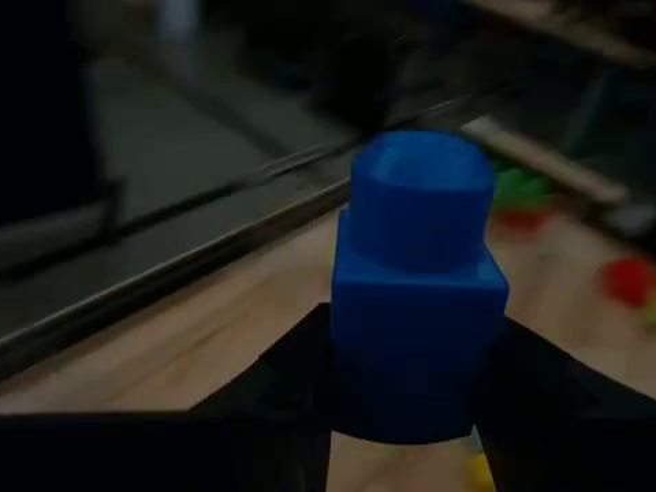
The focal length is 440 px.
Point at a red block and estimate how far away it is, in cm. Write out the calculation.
Pixel: (627, 275)
Opposite edges: (627, 257), (627, 304)
Size in the image = 304 - 257 = 47 px
Real size ≈ 6.4 cm
Depth = focal length * real size / size in the image = 440 * 6.4 / 47 = 59.9 cm
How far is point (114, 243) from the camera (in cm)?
161.7
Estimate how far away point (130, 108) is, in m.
2.292
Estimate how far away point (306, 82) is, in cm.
283.0
